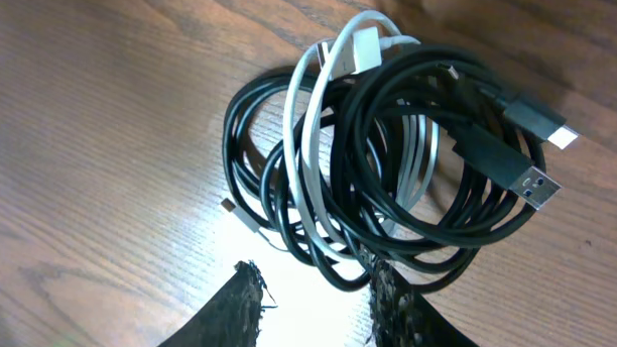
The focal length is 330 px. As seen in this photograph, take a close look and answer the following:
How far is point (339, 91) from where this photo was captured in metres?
0.126

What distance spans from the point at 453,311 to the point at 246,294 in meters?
0.150

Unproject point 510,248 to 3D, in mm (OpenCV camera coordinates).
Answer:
(103, 38, 166)

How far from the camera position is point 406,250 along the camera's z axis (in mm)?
119

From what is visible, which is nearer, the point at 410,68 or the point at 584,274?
the point at 410,68

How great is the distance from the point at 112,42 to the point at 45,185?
0.116 m

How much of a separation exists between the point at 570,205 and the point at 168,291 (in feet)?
0.797

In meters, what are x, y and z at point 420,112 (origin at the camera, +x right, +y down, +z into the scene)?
(0.044, -0.024, 0.127)

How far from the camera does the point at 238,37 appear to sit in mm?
167

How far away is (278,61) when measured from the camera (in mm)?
165

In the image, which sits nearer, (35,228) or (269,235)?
(269,235)

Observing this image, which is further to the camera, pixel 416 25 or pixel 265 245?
pixel 265 245

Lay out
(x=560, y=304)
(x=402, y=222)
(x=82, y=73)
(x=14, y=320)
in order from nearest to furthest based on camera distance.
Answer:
(x=402, y=222) < (x=560, y=304) < (x=82, y=73) < (x=14, y=320)

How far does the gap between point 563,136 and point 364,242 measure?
0.079 meters

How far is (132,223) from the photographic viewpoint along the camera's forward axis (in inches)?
8.55

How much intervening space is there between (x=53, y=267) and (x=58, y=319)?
50mm

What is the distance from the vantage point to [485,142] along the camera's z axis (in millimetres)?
121

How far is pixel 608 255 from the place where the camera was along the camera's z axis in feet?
0.513

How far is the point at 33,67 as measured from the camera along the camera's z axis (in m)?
0.199

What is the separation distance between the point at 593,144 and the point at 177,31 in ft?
0.683

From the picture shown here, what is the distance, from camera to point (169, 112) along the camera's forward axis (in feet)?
0.615

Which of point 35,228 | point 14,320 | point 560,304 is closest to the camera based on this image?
point 560,304

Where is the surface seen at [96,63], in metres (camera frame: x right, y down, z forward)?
(-0.124, -0.064, 0.189)
